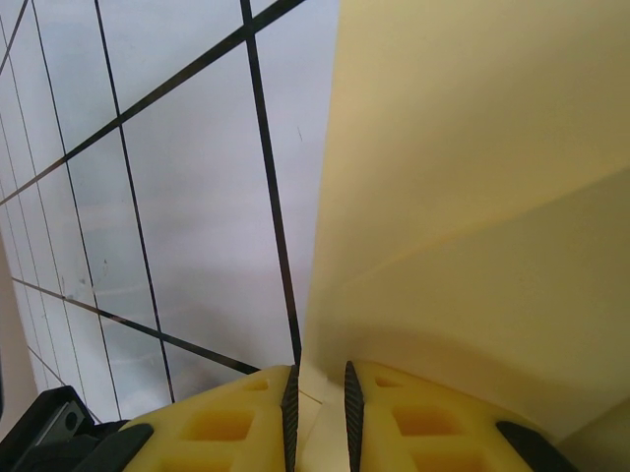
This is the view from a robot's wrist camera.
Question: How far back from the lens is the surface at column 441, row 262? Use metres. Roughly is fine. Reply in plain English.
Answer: The surface at column 441, row 262 appears at a camera distance of 0.07 metres.

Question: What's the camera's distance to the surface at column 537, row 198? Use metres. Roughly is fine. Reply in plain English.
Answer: Relative to the camera, the surface at column 537, row 198 sits at a depth of 0.06 metres.

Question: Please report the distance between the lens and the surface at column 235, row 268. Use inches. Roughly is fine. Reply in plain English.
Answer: Along the camera's viewing axis, the surface at column 235, row 268 is 5 inches out.

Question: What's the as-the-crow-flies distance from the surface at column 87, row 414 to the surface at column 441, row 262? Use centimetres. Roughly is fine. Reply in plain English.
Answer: The surface at column 87, row 414 and the surface at column 441, row 262 sit about 15 centimetres from each other.

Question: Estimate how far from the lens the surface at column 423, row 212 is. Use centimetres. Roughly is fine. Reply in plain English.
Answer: The estimated depth of the surface at column 423, row 212 from the camera is 7 centimetres.

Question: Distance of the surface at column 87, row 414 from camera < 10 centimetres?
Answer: No.

